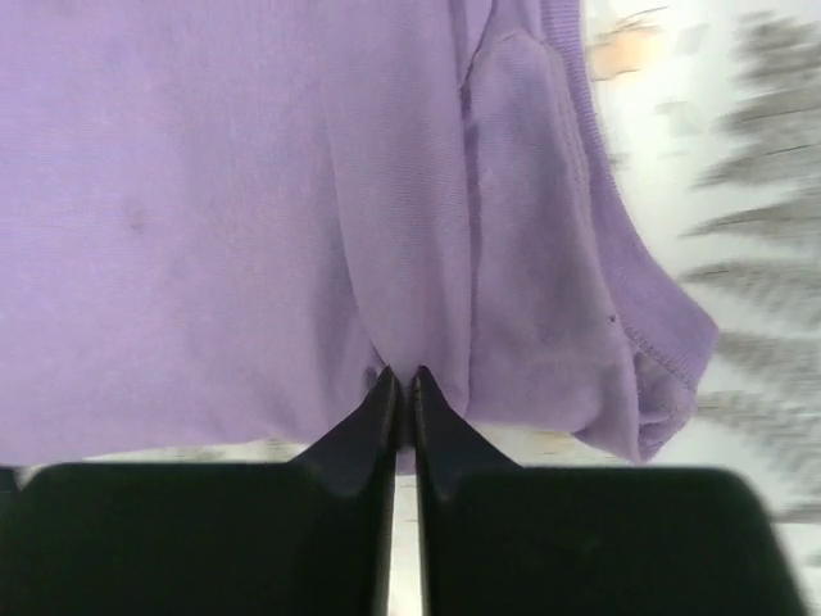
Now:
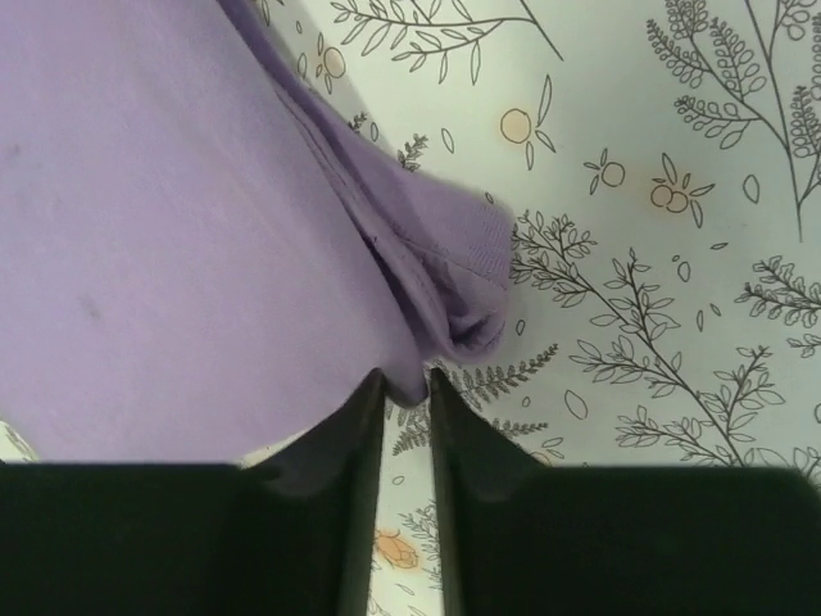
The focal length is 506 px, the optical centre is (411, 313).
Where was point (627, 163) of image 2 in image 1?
out of view
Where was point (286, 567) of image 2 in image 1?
on the gripper
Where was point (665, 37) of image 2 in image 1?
out of view
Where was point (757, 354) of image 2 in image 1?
out of view
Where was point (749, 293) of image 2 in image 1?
out of view
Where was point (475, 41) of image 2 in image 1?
out of view
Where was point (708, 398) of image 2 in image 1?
out of view
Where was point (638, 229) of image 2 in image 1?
out of view
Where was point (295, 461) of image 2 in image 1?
on the gripper
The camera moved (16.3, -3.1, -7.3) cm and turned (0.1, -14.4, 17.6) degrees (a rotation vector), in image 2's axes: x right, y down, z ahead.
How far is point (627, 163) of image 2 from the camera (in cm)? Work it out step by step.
Same point in image 1: out of view, so can't triangulate
Depth by eye ≈ 12.3 cm
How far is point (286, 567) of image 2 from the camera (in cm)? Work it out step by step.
Same point in image 1: it moves with the camera, so can't triangulate
Depth by eye ≈ 4.6 cm
